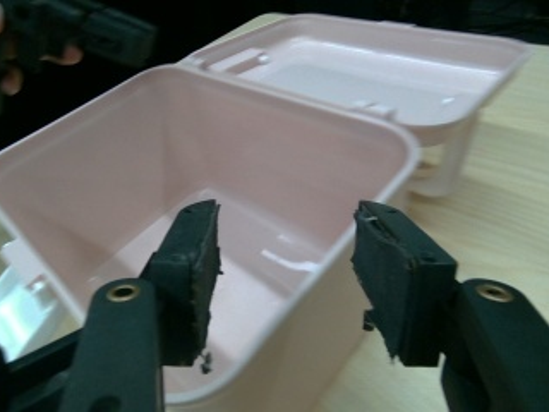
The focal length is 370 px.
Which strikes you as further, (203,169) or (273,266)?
(203,169)

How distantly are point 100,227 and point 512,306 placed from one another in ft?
0.96

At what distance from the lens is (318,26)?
14.03 inches

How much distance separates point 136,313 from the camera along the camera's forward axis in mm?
62

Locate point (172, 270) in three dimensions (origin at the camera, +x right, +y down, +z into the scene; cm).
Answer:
(-1.9, 1.2, 7.0)

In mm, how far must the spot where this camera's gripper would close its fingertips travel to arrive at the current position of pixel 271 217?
210

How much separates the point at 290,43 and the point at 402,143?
229 millimetres

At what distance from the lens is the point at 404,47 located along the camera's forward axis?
0.31 metres

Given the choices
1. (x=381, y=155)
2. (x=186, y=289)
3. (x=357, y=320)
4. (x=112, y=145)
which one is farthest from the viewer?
(x=112, y=145)

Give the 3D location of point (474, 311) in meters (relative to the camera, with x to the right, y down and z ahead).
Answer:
(0.034, 0.018, 0.065)

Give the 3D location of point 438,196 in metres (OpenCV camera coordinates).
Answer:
(0.136, -0.008, 0.318)

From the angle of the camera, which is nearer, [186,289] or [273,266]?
[186,289]

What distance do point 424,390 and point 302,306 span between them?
0.14 metres

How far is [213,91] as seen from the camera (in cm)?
26.1

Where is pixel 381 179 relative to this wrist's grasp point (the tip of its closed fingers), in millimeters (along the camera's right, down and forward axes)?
(54, -21, 88)

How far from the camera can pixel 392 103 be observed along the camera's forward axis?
26.2 centimetres

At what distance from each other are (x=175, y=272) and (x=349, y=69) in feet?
0.92

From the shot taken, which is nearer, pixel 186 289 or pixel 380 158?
pixel 186 289

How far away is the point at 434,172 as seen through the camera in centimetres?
28.4

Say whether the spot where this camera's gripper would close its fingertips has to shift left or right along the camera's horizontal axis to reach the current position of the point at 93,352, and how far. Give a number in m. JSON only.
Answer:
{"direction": "left", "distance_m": 0.029}

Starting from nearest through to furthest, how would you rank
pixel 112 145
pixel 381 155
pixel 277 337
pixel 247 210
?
1. pixel 277 337
2. pixel 381 155
3. pixel 112 145
4. pixel 247 210

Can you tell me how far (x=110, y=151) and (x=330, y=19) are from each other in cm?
23.0

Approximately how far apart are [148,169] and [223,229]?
8.2 cm

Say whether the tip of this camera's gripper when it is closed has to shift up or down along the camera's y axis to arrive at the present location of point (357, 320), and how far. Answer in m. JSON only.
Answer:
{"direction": "down", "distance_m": 0.058}

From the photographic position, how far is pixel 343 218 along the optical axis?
249mm

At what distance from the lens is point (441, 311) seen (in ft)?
0.24

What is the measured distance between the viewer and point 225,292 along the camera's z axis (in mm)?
281
